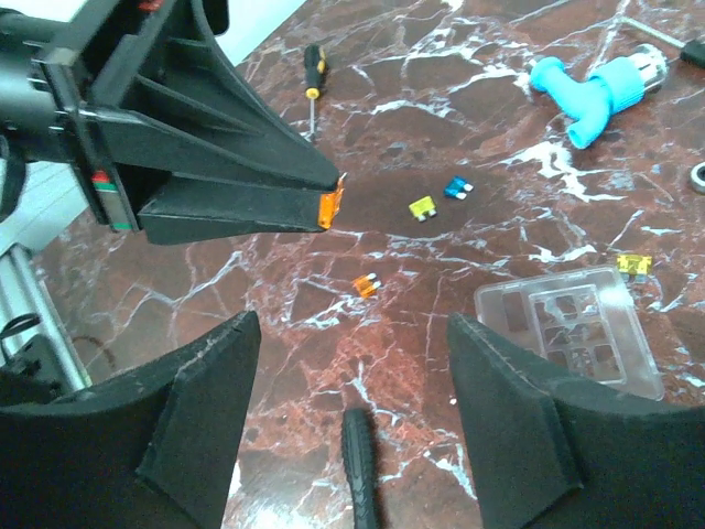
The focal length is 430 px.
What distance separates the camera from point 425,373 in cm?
29.2

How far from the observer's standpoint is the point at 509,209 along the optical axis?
0.333m

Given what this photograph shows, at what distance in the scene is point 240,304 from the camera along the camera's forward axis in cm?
38.6

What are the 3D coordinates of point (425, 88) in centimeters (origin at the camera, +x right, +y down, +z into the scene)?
(7.2, -18.4, 44.2)

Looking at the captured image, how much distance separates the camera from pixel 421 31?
49.5cm

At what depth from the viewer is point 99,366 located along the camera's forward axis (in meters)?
0.412

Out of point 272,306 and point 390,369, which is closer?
point 390,369

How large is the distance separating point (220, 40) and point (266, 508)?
60.0cm

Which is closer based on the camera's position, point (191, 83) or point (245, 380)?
point (245, 380)

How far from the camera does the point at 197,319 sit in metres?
0.397

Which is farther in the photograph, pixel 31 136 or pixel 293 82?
pixel 293 82

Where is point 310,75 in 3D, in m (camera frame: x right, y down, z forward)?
(-0.053, -0.224, 0.502)

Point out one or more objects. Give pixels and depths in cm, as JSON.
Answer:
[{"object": "blue fuse", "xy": [459, 187], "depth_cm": 35.9}, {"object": "yellow fuse", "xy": [421, 205], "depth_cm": 36.5}]

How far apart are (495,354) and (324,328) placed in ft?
0.815

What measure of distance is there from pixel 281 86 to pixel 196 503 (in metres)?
0.540

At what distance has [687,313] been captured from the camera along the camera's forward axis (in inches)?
9.93

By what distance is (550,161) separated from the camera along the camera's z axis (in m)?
0.342
